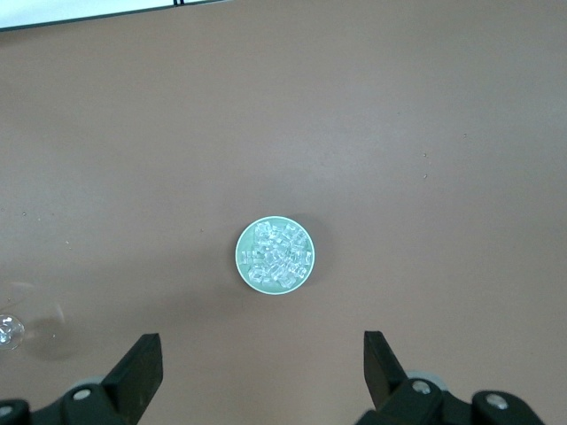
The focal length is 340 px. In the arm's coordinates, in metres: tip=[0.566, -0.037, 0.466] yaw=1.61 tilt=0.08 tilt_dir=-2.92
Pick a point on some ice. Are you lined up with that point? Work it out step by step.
Ice: pixel (276, 254)
Spot straight below the gripper: (280, 238)
Gap right in the picture ≈ -0.007 m
Gap up in the picture ≈ -0.028 m
Picture right, in the arm's axes = (cos(yaw), sin(yaw)) = (cos(1.61), sin(1.61)) = (-0.039, 0.999)
Picture up, in the arm's axes = (-sin(yaw), cos(yaw)) = (-0.999, -0.039)
Move = gap right × picture right + gap up × picture up = -0.007 × (-0.039, 0.999) + (-0.028) × (-0.999, -0.039) = (0.028, -0.006) m
Goal = tip + move = (0.566, -0.037) + (0.028, -0.006) = (0.594, -0.043) m
Distance to move = √(0.028² + (-0.006)²) = 0.029 m
Lined up (within 0.02 m)? 0.029 ≥ 0.02, so no
